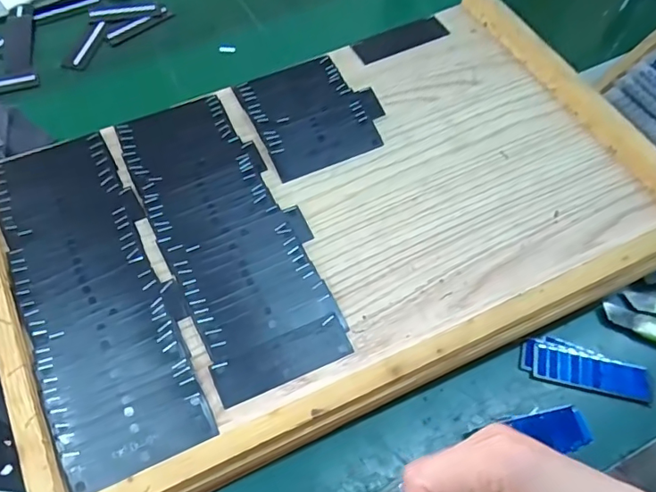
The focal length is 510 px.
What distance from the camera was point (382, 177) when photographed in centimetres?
41.5

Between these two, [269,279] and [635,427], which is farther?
[635,427]

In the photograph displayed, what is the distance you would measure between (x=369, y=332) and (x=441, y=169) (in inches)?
6.24

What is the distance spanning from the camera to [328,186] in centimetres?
40.7

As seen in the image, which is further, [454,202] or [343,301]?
[454,202]

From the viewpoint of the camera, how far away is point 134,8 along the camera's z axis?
64.1 cm

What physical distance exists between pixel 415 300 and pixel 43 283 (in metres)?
0.262

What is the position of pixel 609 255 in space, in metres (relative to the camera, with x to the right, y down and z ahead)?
(0.191, 0.008, 0.372)

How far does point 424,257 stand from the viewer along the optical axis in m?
0.380

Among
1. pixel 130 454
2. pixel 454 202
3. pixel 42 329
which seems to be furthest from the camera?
pixel 454 202

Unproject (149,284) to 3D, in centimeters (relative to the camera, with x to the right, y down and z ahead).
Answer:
(-12.5, 2.7, 34.2)

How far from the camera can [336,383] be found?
30.4cm

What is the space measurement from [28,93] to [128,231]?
12.21 inches

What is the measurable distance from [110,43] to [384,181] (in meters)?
0.411

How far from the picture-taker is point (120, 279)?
1.125 ft

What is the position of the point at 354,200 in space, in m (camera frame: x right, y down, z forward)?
(0.019, -0.034, 0.403)

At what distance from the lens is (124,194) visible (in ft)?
1.255

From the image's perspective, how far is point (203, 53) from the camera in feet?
1.997

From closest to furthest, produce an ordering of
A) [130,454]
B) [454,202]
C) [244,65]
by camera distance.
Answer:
1. [130,454]
2. [454,202]
3. [244,65]

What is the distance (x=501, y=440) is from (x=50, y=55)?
62.6cm

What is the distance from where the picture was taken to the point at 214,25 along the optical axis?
637 millimetres

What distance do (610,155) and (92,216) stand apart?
415 millimetres

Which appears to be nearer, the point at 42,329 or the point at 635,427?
the point at 42,329
